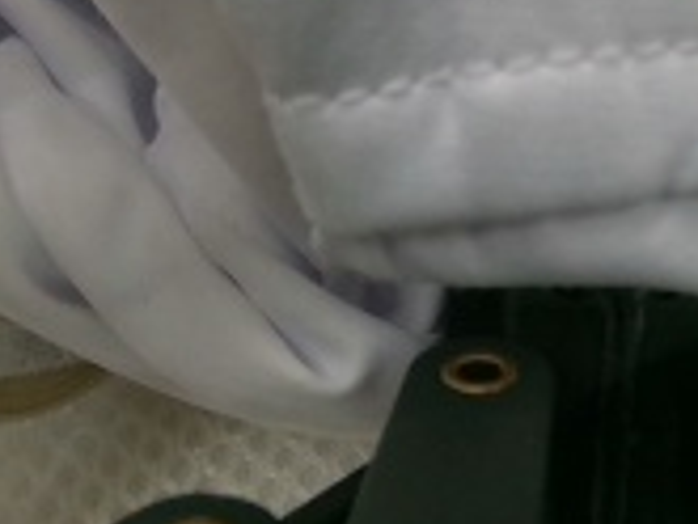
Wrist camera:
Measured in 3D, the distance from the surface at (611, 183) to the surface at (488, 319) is 19mm.
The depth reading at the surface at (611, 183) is 73mm.
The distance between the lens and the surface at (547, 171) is 73mm.
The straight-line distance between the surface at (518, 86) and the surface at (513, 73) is 1mm.
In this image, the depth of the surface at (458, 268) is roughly 81mm.
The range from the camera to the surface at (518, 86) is 71mm.
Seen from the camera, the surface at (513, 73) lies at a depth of 71mm.
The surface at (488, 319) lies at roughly 85mm from the camera.
